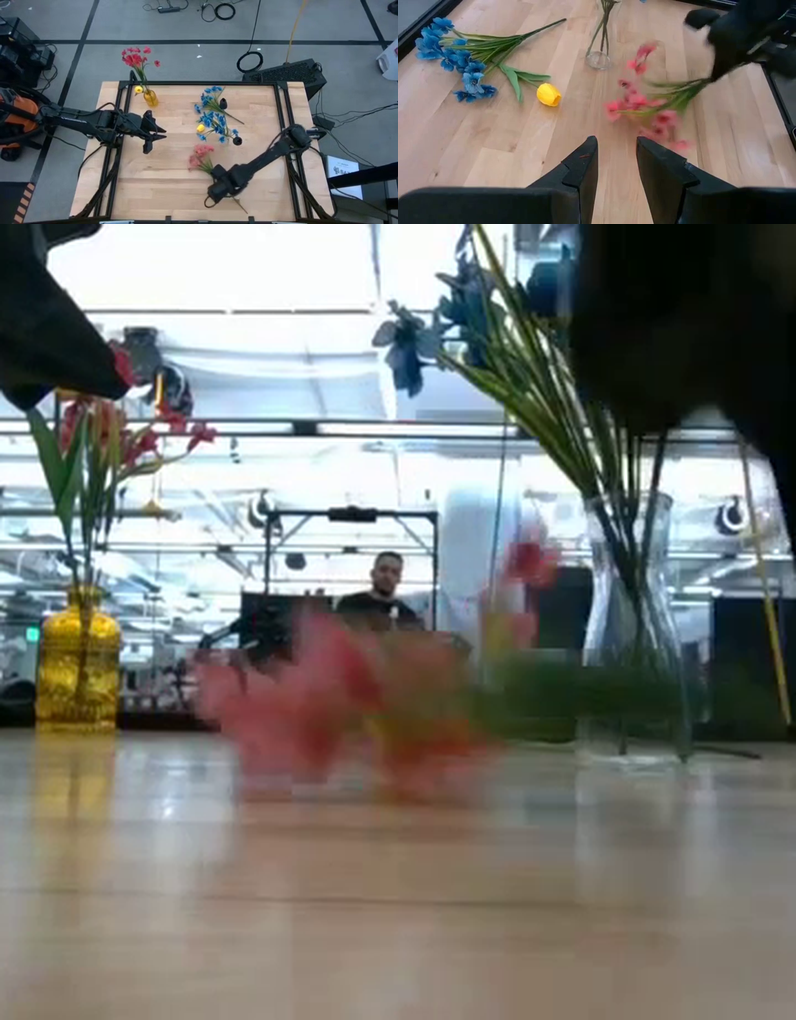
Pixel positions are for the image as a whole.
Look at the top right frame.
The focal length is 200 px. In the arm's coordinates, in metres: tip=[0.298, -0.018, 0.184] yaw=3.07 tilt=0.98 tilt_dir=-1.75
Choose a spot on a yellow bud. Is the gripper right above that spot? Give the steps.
Yellow bud: at (548, 94)
Going straight down, the gripper lands at: (585, 213)
Offset right in the image ≈ -0.069 m
Offset up in the image ≈ 0.166 m
Image right, in the arm's axes = (cos(yaw), sin(yaw)) = (cos(3.07), sin(3.07)) = (-0.997, 0.072)
Image up, in the arm's axes = (-sin(yaw), cos(yaw)) = (-0.072, -0.997)
Move = offset right × image right + offset up × image up = -0.069 × (-0.997, 0.072) + 0.166 × (-0.072, -0.997) = (0.057, -0.170) m
New position = tip + move = (0.298, -0.018) + (0.057, -0.170) = (0.355, -0.188) m
Length of the move = √(0.057² + (-0.170)²) = 0.179 m
Lined up (within 0.02 m)? 0.179 ≥ 0.02, so no
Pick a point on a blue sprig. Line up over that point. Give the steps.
Blue sprig: at (460, 62)
Going straight down, the gripper lands at: (585, 213)
Offset right in the image ≈ -0.219 m
Offset up in the image ≈ 0.214 m
Image right, in the arm's axes = (cos(yaw), sin(yaw)) = (cos(3.07), sin(3.07)) = (-0.997, 0.072)
Image up, in the arm's axes = (-sin(yaw), cos(yaw)) = (-0.072, -0.997)
Move = offset right × image right + offset up × image up = -0.219 × (-0.997, 0.072) + 0.214 × (-0.072, -0.997) = (0.203, -0.229) m
New position = tip + move = (0.298, -0.018) + (0.203, -0.229) = (0.501, -0.247) m
Length of the move = √(0.203² + (-0.229)²) = 0.306 m
Lined up already (within 0.02 m)? 0.306 ≥ 0.02, so no
